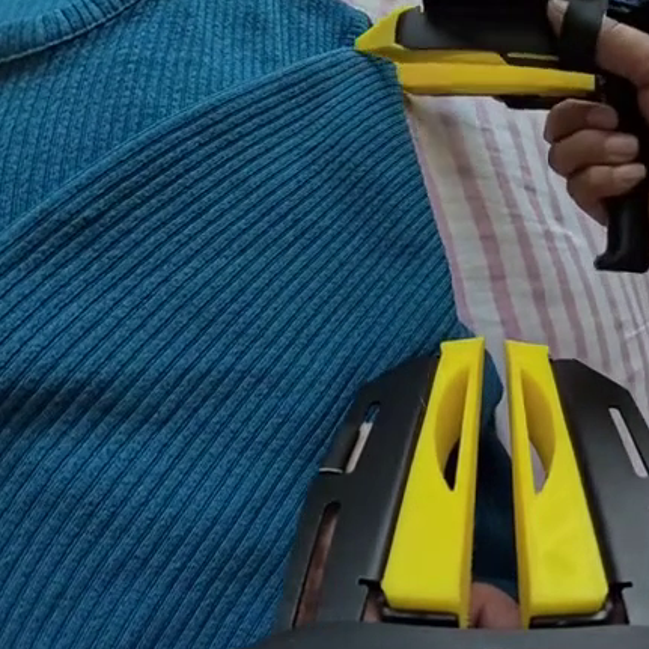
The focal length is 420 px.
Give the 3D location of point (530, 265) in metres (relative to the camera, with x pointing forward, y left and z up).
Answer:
(0.280, -0.146, 0.045)

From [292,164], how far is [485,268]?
5.37 inches

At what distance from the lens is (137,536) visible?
135 millimetres

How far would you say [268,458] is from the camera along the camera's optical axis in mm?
162

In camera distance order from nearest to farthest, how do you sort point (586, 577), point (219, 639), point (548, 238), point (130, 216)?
1. point (586, 577)
2. point (219, 639)
3. point (130, 216)
4. point (548, 238)

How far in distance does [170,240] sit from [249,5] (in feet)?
0.49

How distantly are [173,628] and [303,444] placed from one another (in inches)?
3.39

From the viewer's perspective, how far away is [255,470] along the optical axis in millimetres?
159

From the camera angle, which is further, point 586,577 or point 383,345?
point 383,345

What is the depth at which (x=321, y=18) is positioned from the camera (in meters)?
0.23

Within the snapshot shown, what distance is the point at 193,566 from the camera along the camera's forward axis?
139 millimetres

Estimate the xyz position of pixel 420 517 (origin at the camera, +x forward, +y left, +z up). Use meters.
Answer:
(0.072, -0.016, -0.035)

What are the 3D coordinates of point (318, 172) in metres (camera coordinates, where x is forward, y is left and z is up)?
(0.205, 0.006, 0.073)

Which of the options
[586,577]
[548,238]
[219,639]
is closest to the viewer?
[586,577]

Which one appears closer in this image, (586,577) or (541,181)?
(586,577)

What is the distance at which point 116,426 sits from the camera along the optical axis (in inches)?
5.68

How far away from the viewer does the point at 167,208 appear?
170mm

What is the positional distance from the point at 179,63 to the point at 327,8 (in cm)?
11.0

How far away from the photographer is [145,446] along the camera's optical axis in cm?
14.6

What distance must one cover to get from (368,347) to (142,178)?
0.12 m

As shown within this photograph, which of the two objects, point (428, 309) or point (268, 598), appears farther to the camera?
point (428, 309)

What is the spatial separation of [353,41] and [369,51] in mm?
21

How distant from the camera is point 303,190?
201mm
